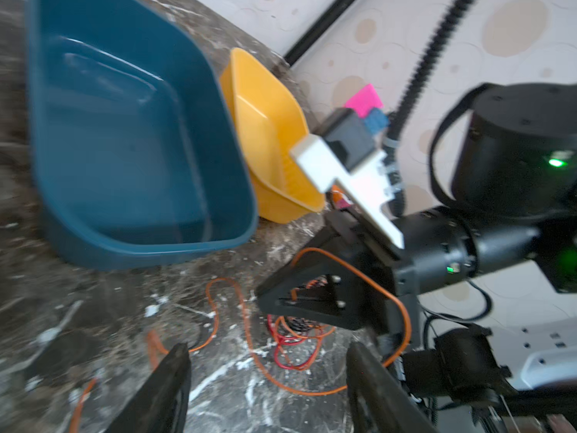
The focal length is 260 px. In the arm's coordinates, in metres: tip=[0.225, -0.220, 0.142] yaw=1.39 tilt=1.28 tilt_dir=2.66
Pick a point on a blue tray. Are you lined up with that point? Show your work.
Blue tray: pixel (141, 250)
Where the gripper would land if it went straight down: (120, 397)
Error right in the picture ≈ -0.034 m (measured in the arm's xy plane; from this camera angle, the point appears right of the landing spot)
Error up in the picture ≈ 0.059 m
Picture right, in the arm's axes = (cos(yaw), sin(yaw)) = (cos(1.39), sin(1.39)) = (0.180, 0.984)
Picture up, in the arm's axes = (-sin(yaw), cos(yaw)) = (-0.984, 0.180)
Move = error right × picture right + error up × picture up = -0.034 × (0.180, 0.984) + 0.059 × (-0.984, 0.180) = (-0.064, -0.023) m
New position = tip + move = (0.225, -0.220) + (-0.064, -0.023) = (0.161, -0.243) m
Distance to move = √((-0.064)² + (-0.023)²) = 0.068 m
Lined up (within 0.02 m)? 0.068 ≥ 0.02, so no
